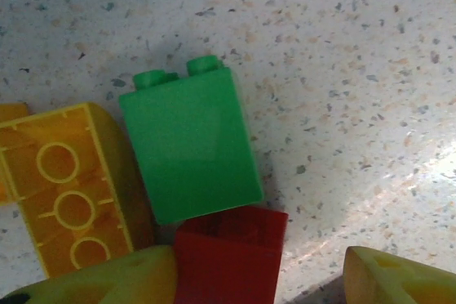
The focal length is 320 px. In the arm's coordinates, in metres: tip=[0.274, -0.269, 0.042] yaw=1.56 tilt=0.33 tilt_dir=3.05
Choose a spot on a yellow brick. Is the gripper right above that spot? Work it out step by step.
Yellow brick: at (63, 188)
Spot straight below the gripper: (258, 263)
Offset right in the image: about -0.067 m
Offset up in the image: about 0.017 m
Image right, in the arm's axes = (cos(yaw), sin(yaw)) = (cos(1.56), sin(1.56)) = (0.011, 1.000)
Image up, in the arm's axes = (-sin(yaw), cos(yaw)) = (-1.000, 0.011)
Move = offset right * image right + offset up * image up = -0.067 * (0.011, 1.000) + 0.017 * (-1.000, 0.011) = (-0.018, -0.067) m
Target = tip + move = (0.274, -0.269) + (-0.018, -0.067) = (0.256, -0.336) m
Distance to move = sqrt((-0.018)^2 + (-0.067)^2) = 0.069 m
Lined up (within 0.02 m)? 0.069 >= 0.02, so no
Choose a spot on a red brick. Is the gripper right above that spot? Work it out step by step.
Red brick: at (226, 278)
Spot straight below the gripper: (258, 263)
Offset right in the image: about -0.010 m
Offset up in the image: about -0.004 m
Image right, in the arm's axes = (cos(yaw), sin(yaw)) = (cos(1.56), sin(1.56)) = (0.011, 1.000)
Image up, in the arm's axes = (-sin(yaw), cos(yaw)) = (-1.000, 0.011)
Move = offset right * image right + offset up * image up = -0.010 * (0.011, 1.000) + (-0.004) * (-1.000, 0.011) = (0.004, -0.010) m
Target = tip + move = (0.274, -0.269) + (0.004, -0.010) = (0.278, -0.279) m
Distance to move = sqrt(0.004^2 + (-0.010)^2) = 0.011 m
Lined up (within 0.02 m)? 0.011 < 0.02, so yes
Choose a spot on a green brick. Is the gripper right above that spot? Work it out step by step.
Green brick: at (193, 147)
Spot straight below the gripper: (258, 263)
Offset right in the image: about -0.018 m
Offset up in the image: about 0.035 m
Image right, in the arm's axes = (cos(yaw), sin(yaw)) = (cos(1.56), sin(1.56)) = (0.011, 1.000)
Image up, in the arm's axes = (-sin(yaw), cos(yaw)) = (-1.000, 0.011)
Move = offset right * image right + offset up * image up = -0.018 * (0.011, 1.000) + 0.035 * (-1.000, 0.011) = (-0.035, -0.018) m
Target = tip + move = (0.274, -0.269) + (-0.035, -0.018) = (0.239, -0.287) m
Distance to move = sqrt((-0.035)^2 + (-0.018)^2) = 0.039 m
Lined up (within 0.02 m)? 0.039 >= 0.02, so no
